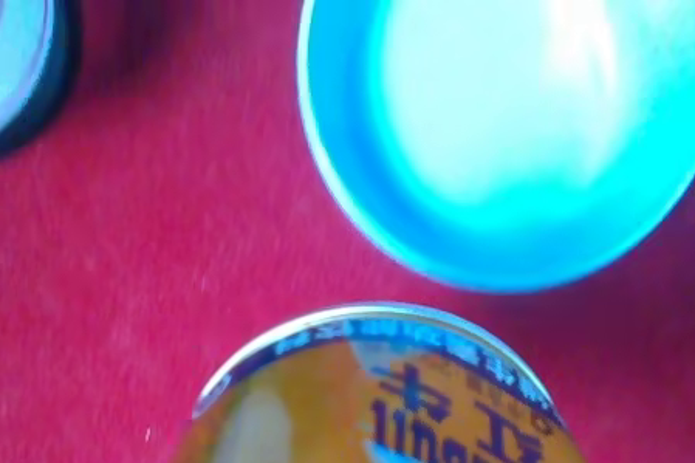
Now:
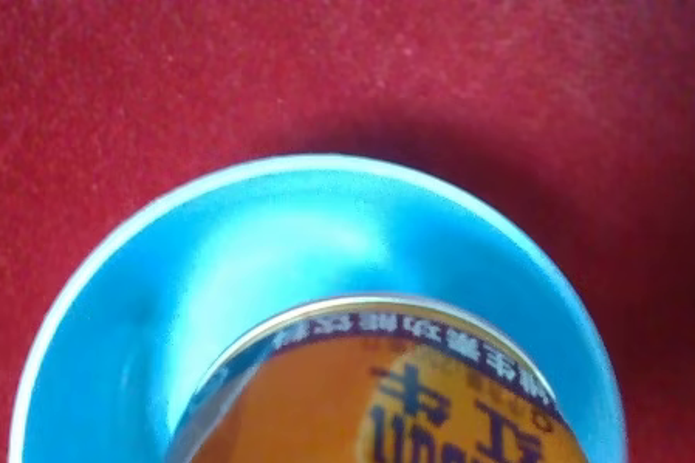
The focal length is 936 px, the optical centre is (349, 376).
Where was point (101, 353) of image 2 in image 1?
[340, 18]
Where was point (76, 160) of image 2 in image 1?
out of view
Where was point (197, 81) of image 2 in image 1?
out of view
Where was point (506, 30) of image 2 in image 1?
out of view
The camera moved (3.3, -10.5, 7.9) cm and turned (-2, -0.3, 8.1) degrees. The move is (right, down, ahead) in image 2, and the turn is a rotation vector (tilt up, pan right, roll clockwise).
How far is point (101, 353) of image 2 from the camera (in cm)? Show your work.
Match in image 1: (340, 18)
Lens distortion: small
Without the rotation = (340, 18) rotated by (2, 0.3, -8.1) degrees = (291, -15)
Shift in y = -15 - 353 = -368 px
Pixels from centre = -15 - 376 = -391 px
Depth = (focal length · move down - pixels from centre · move ahead) / shift = (936 · (-10.5) - (-391) · 7.9) / (-368) = (-9828 - (-3088.9)) / (-368) = -6739.1 / (-368) = 18.3 cm
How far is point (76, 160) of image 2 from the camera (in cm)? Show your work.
Match in image 1: out of view, so can't triangulate
Depth ≈ 21.2 cm
